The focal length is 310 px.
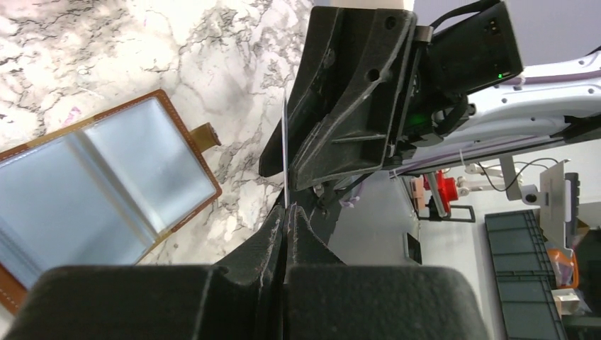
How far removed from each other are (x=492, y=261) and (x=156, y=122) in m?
2.639

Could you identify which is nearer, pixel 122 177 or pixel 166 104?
pixel 122 177

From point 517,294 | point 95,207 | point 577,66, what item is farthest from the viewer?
point 517,294

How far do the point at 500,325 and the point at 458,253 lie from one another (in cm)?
60.2

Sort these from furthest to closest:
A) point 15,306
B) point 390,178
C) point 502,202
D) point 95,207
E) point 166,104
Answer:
1. point 502,202
2. point 390,178
3. point 166,104
4. point 95,207
5. point 15,306

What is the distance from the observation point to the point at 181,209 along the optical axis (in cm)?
25.8

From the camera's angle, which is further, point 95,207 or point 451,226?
point 451,226

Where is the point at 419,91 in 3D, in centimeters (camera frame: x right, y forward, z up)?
(10.5, 27.7, 7.4)

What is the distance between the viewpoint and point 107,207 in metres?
0.207

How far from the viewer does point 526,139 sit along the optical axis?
60.3cm

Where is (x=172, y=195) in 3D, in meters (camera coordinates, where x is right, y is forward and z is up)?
(-0.108, 0.252, -0.018)

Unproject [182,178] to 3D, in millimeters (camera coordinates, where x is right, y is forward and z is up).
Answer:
(-104, 264, -4)

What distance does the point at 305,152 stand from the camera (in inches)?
6.66

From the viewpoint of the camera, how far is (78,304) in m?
0.031

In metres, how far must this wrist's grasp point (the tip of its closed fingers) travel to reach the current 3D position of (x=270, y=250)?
0.060

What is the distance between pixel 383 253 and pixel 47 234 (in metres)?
0.609

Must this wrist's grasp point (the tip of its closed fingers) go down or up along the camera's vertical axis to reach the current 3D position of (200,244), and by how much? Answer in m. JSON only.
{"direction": "down", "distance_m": 0.045}

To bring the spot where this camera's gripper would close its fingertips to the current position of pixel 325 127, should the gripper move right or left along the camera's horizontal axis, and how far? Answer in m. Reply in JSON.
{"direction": "right", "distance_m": 0.020}

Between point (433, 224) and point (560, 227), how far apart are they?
2.300 meters

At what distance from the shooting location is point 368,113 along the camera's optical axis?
0.204 m

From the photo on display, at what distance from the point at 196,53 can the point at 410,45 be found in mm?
221

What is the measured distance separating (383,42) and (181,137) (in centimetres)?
18.6

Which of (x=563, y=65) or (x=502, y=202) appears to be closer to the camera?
(x=563, y=65)

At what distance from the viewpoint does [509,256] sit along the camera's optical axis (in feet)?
7.363

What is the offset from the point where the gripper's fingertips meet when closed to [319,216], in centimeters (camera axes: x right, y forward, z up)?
(3.2, 31.5, -4.6)

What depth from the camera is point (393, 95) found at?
196mm

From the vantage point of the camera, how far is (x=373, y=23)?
0.185 m
